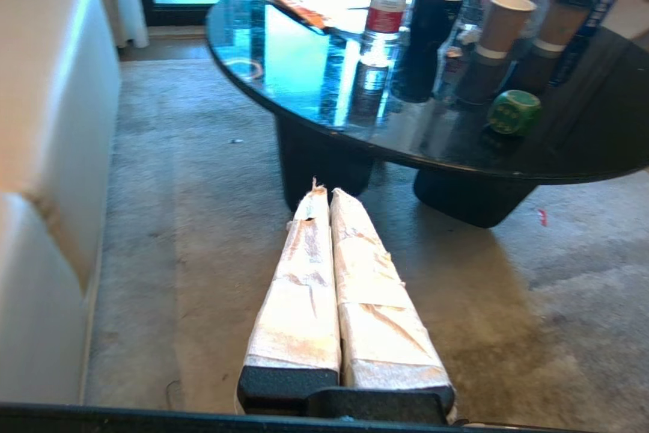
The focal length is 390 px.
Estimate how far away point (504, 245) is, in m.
1.033
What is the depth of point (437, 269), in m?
0.964
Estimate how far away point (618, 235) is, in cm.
109.1
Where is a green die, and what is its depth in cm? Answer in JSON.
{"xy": [513, 112], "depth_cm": 55.1}
